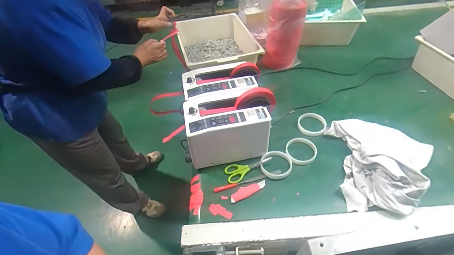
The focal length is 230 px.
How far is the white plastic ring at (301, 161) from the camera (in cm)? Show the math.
Edges: (285, 151), (317, 151)
Real span across the line of sight ~ 9.1 cm
Apparent span = 317 - 285 = 32 px
Distance from the camera = focal length * real span / apparent span = 230 * 9.1 / 32 = 65.4 cm
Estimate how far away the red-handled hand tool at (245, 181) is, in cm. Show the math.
Edges: (213, 191), (281, 171)
Real span across the line of sight ~ 18.4 cm
Apparent span = sqrt((281 - 213)**2 + (191 - 171)**2) = 71 px
Distance from the camera = focal length * real span / apparent span = 230 * 18.4 / 71 = 59.6 cm
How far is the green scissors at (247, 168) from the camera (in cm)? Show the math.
Edges: (224, 168), (271, 159)
Real span across the line of sight ~ 12.7 cm
Apparent span = sqrt((271 - 224)**2 + (168 - 159)**2) = 48 px
Distance from the camera = focal length * real span / apparent span = 230 * 12.7 / 48 = 60.9 cm
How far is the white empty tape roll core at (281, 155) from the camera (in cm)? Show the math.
Edges: (260, 165), (292, 165)
Real span across the line of sight ~ 8.7 cm
Apparent span = 292 - 260 = 32 px
Distance from the camera = focal length * real span / apparent span = 230 * 8.7 / 32 = 62.5 cm
